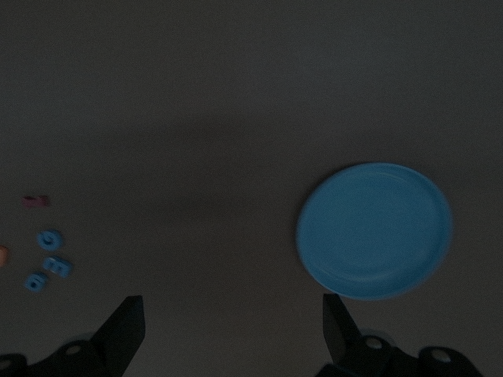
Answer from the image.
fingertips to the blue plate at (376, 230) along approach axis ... 0.251 metres
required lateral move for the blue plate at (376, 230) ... Right
